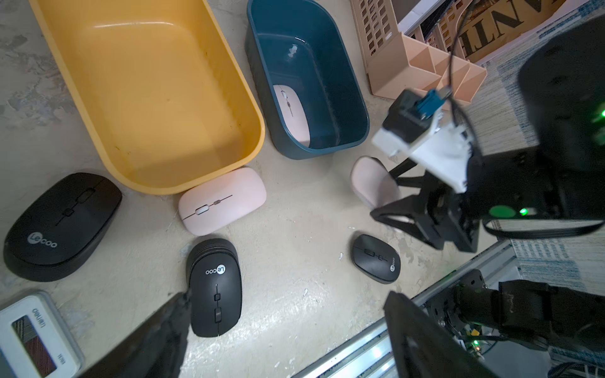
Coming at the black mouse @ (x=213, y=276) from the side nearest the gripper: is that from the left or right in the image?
right
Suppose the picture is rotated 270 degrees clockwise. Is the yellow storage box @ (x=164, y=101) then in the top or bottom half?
bottom
